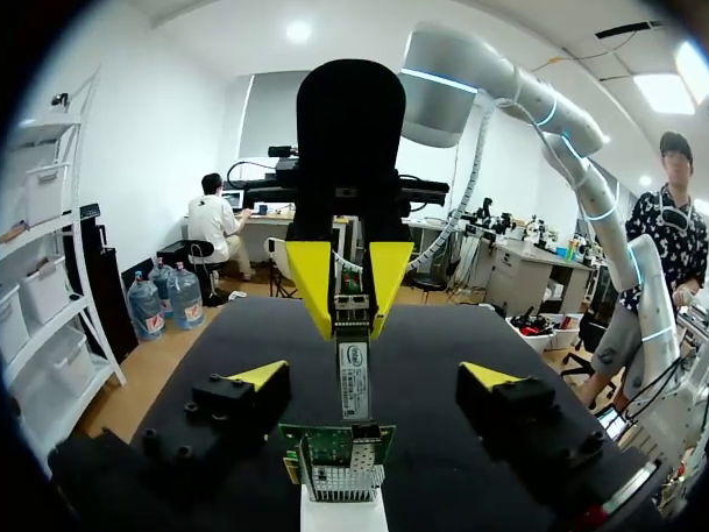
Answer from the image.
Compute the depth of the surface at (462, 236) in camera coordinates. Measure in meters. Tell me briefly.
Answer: The depth is 2.45 m.
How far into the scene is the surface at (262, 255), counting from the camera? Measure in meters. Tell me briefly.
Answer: 2.91 m, roughly.
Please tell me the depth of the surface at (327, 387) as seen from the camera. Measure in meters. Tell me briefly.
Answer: It's roughly 0.32 m from the lens.
